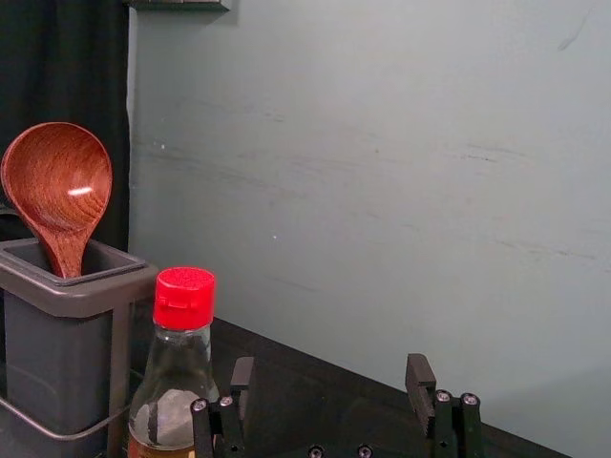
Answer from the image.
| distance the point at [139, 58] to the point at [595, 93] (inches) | 35.1 |
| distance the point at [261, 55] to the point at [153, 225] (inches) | 19.0 |
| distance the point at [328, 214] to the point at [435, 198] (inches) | 8.0 |
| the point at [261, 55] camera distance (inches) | 29.3 |
